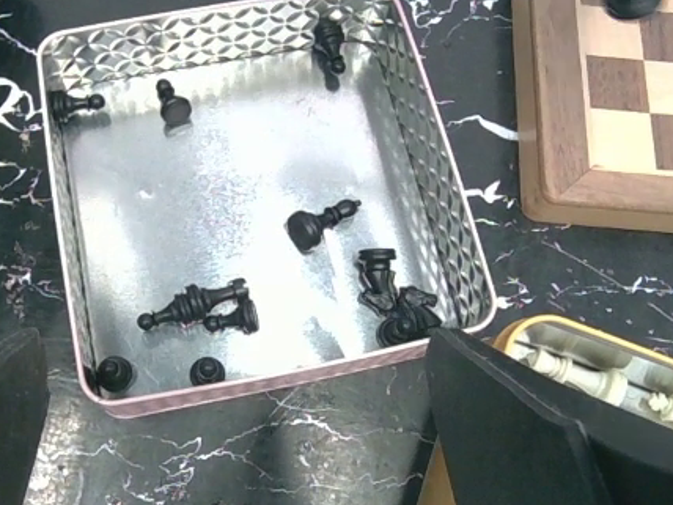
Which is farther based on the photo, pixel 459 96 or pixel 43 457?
pixel 459 96

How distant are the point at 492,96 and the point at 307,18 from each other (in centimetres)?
11.0

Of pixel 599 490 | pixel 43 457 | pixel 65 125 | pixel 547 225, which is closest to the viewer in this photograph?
pixel 599 490

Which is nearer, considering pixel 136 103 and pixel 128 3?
pixel 136 103

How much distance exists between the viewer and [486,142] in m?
0.368

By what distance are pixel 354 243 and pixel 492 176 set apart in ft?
0.274

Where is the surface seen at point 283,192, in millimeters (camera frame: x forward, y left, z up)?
(337, 27, 29)

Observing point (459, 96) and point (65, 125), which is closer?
point (65, 125)

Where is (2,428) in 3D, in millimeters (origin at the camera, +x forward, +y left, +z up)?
(112, 58, -31)

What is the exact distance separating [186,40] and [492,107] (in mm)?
165

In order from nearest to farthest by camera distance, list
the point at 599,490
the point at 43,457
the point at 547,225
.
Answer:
the point at 599,490, the point at 43,457, the point at 547,225

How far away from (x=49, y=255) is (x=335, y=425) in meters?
0.157

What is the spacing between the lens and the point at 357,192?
0.343 meters

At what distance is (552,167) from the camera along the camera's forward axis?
341 millimetres

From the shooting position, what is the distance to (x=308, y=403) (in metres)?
0.311

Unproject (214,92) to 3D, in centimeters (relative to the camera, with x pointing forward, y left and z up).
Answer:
(34.9, 6.4, 8.3)

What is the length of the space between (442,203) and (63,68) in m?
0.190

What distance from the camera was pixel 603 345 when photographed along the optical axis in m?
0.289

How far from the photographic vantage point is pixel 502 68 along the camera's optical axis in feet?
1.261

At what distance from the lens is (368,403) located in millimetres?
316

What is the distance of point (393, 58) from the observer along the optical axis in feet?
1.147

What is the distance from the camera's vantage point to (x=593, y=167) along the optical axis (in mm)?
343

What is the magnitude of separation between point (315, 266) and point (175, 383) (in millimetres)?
85
